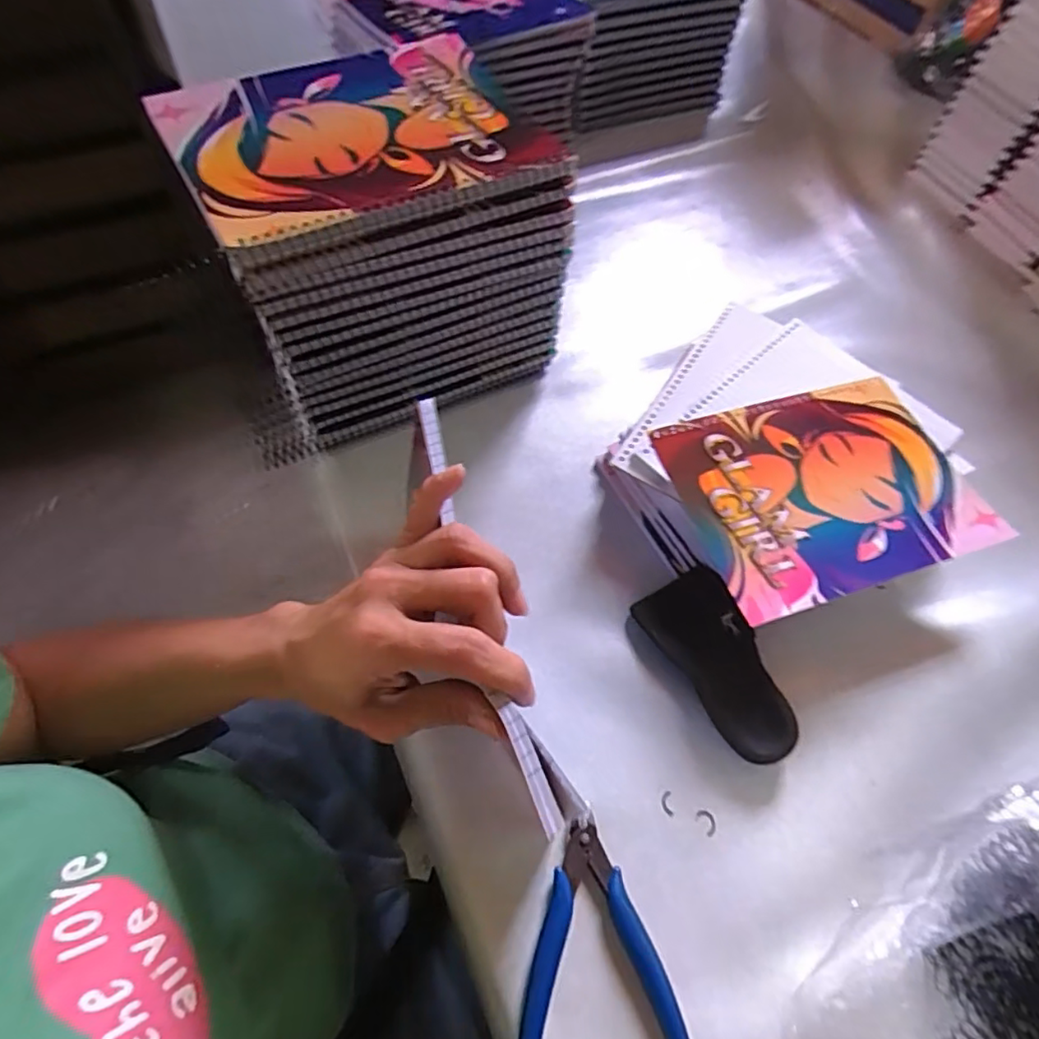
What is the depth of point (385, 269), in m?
0.337
